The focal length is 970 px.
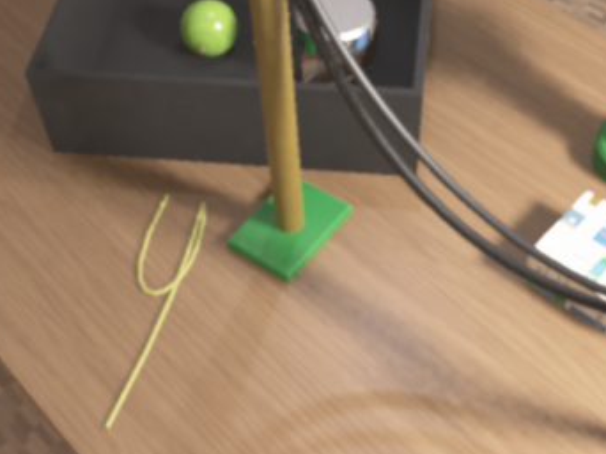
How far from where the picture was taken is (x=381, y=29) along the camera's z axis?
45.59 inches

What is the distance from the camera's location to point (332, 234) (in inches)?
38.46

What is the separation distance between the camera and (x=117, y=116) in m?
1.005

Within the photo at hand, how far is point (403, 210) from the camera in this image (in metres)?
0.995

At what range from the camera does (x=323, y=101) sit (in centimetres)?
94.9

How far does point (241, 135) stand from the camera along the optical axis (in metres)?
1.004

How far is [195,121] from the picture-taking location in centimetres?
99.6

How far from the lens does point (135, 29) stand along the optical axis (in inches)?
46.53
